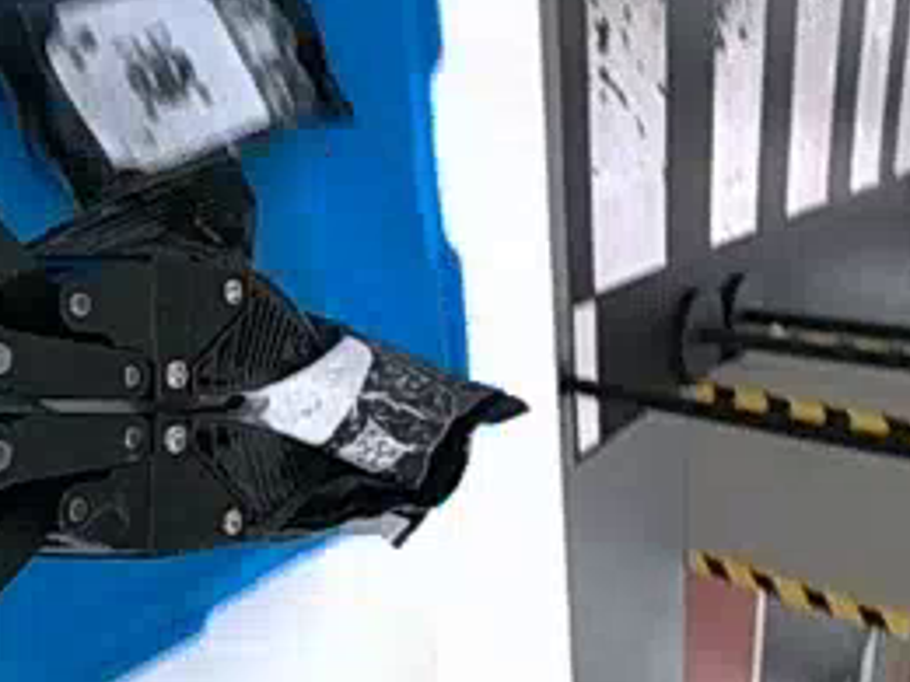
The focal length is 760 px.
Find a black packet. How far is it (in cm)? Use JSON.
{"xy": [148, 75], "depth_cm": 27.7}
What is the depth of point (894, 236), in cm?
484.9
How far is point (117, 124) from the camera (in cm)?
27.3
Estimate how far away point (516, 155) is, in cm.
50.4
